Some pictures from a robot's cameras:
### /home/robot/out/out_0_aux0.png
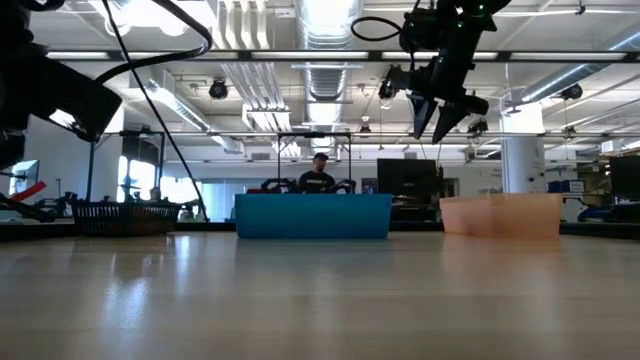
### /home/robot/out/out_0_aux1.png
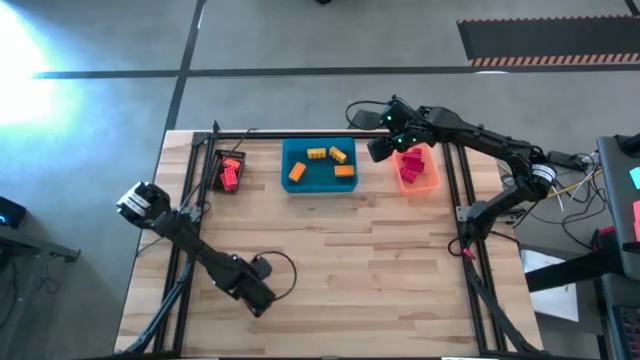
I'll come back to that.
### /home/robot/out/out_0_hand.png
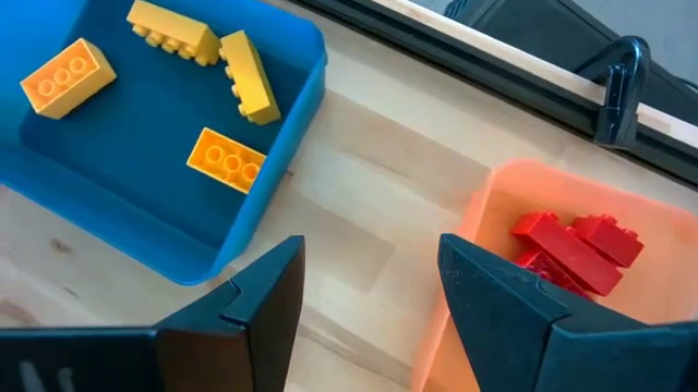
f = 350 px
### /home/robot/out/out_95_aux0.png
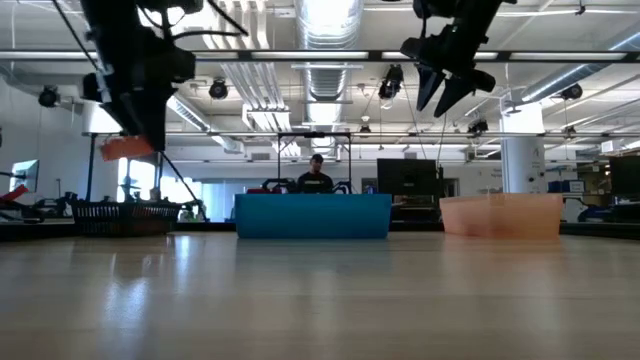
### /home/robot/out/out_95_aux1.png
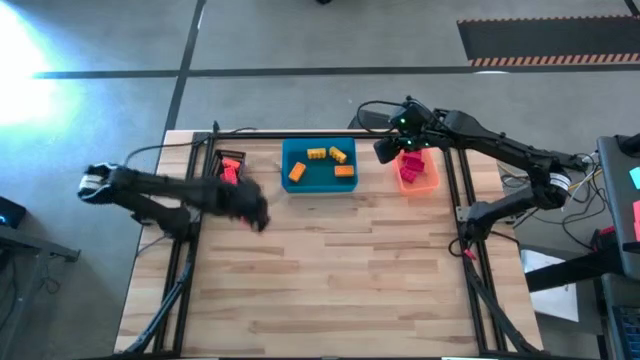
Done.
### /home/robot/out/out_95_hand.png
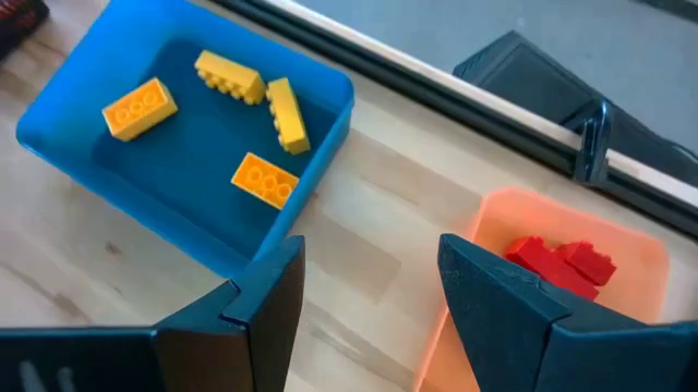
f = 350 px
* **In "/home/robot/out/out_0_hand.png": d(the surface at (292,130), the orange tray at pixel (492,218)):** 6.4 in.
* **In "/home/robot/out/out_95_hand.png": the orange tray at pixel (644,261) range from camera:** 10.0 in.
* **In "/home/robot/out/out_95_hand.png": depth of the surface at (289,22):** 14.7 in.
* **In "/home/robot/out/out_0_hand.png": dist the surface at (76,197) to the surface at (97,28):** 6.1 in.
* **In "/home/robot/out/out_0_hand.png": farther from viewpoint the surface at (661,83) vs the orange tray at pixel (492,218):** The surface at (661,83).
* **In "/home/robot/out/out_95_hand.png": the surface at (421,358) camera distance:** 11.8 in.
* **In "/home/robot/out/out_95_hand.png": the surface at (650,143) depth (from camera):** 25.9 in.
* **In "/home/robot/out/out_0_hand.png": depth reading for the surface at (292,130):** 9.3 in.
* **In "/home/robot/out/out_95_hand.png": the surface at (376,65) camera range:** 13.9 in.
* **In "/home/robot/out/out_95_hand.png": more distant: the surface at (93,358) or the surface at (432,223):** The surface at (432,223).
